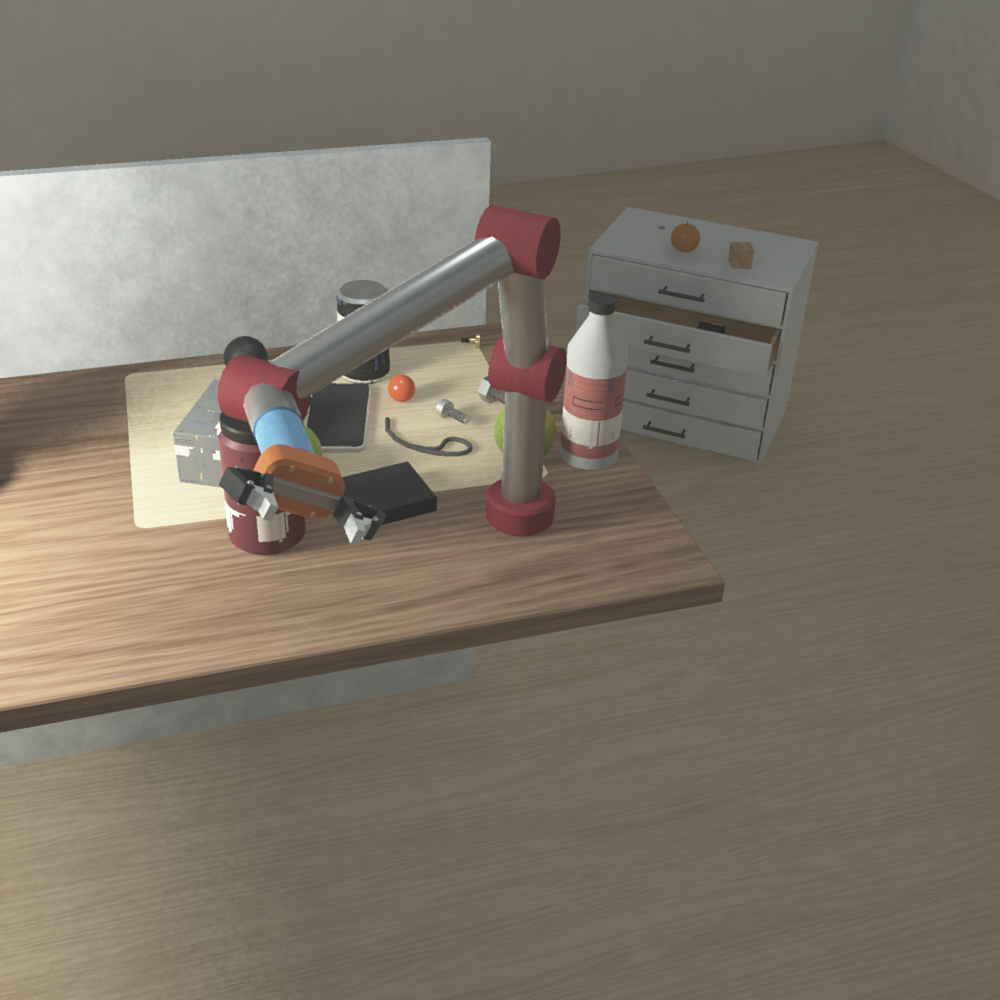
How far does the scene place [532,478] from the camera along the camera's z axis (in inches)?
53.35

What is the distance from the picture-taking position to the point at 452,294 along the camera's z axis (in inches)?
45.41

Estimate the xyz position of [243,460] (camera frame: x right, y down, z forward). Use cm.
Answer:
(-25.8, -4.0, 126.4)

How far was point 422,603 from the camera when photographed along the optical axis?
50.43 inches

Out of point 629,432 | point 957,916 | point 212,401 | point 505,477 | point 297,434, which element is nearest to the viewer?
point 297,434

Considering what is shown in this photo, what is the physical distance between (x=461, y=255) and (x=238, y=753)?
1.478 meters

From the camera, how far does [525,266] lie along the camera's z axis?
1160 millimetres

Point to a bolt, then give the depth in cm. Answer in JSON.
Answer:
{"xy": [450, 411], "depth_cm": 156.7}

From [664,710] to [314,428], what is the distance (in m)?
1.229

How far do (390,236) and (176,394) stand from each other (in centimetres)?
51.7

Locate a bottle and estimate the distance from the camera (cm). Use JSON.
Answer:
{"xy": [594, 389], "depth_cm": 143.5}

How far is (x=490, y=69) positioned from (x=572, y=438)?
345.0 cm

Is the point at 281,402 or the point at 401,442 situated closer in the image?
the point at 281,402

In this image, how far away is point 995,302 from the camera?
4130mm

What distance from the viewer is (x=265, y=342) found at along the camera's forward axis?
2006 mm

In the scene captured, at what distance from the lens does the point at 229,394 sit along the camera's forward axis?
44.34 inches

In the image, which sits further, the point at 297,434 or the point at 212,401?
the point at 212,401

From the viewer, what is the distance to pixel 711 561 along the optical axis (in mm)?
2918

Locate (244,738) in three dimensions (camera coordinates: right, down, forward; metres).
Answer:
(-0.489, 0.457, 2.405)
